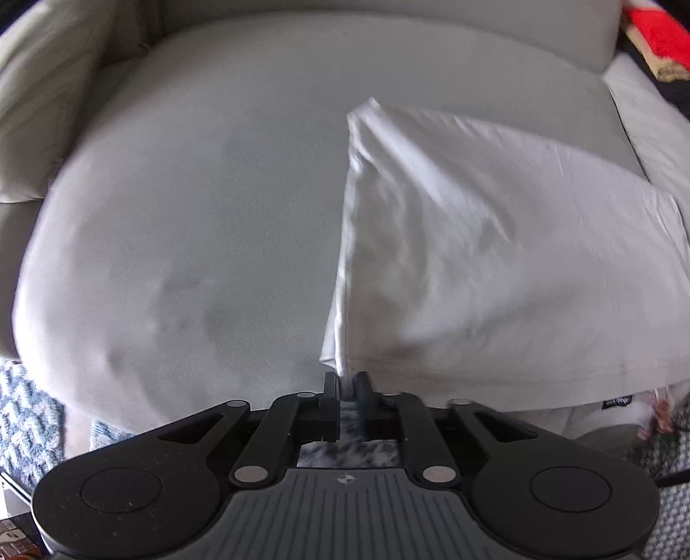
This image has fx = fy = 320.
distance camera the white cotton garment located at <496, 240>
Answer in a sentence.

The camera is 20.9 centimeters from the white cotton garment located at <496, 240>.

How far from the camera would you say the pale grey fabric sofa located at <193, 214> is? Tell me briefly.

Looks like 21.4 centimeters.

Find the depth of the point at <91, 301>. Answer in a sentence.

I'd say 18.4 centimeters.

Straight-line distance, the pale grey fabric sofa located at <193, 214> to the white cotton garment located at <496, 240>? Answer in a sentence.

The distance is about 21.5 centimeters.

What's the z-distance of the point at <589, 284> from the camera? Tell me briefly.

Depth: 20.3 centimeters.

